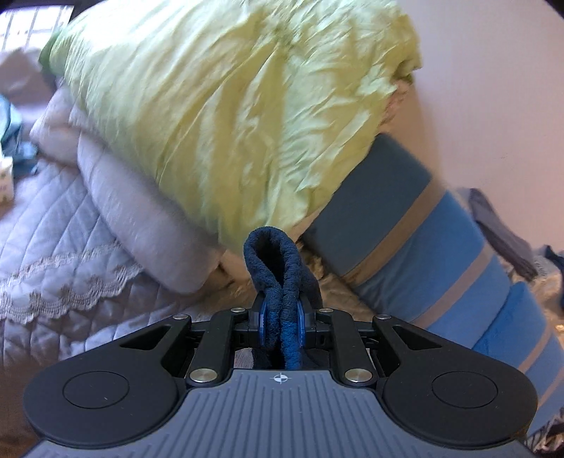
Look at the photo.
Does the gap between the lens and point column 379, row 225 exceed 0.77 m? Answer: no
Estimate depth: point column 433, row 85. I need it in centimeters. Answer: 70.1 cm
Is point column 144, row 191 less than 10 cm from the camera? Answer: no
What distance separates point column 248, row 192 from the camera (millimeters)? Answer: 231 mm
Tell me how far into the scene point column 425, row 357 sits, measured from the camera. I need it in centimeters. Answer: 6.2 cm
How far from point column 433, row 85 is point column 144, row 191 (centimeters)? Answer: 96.3 cm
